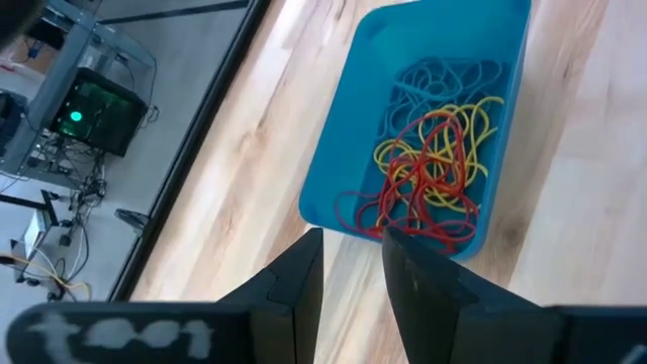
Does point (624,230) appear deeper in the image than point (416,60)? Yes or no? No.
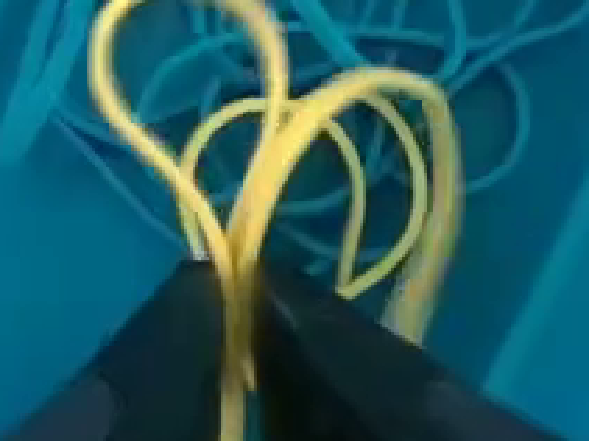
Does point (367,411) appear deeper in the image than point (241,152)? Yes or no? No.
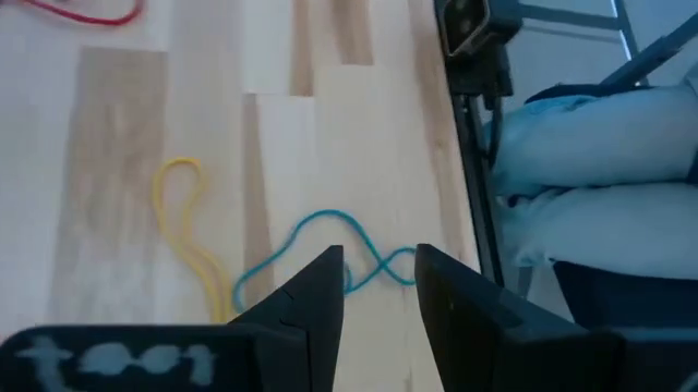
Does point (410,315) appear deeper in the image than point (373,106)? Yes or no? No.
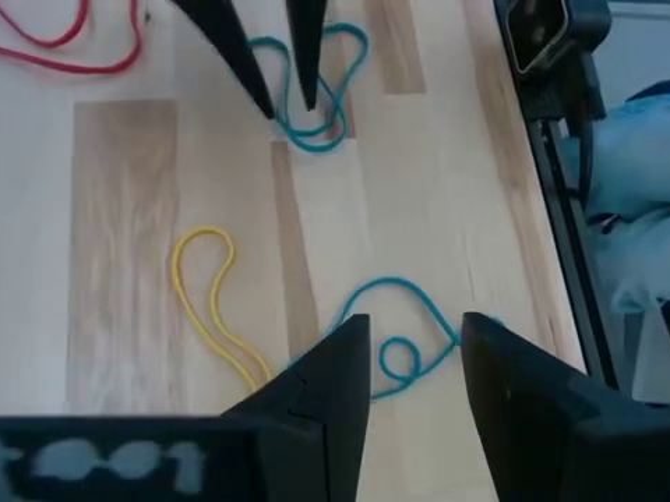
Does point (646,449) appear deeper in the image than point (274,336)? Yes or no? No.
